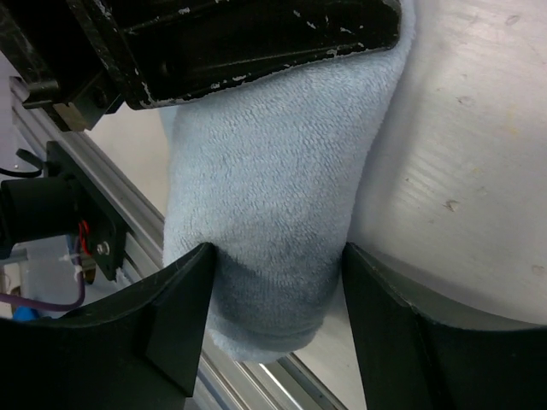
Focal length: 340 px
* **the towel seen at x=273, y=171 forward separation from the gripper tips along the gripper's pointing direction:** 0.7 centimeters
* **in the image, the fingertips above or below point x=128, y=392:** above
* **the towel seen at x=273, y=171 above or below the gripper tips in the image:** above
